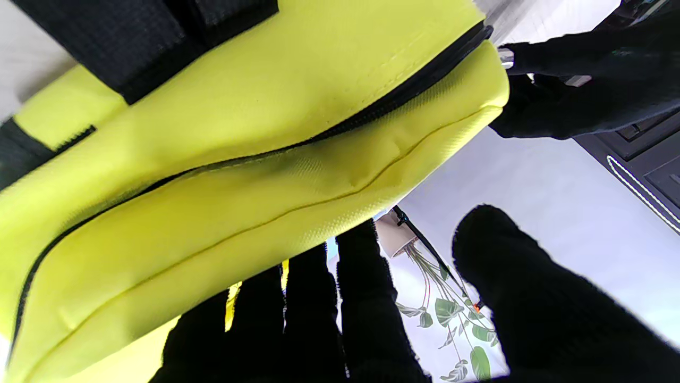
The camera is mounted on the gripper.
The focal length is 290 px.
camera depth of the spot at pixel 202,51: 9 cm.
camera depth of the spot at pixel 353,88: 10 cm.
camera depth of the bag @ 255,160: 9 cm.
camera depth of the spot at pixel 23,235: 7 cm.
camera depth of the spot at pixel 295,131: 9 cm.
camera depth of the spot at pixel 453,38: 10 cm.
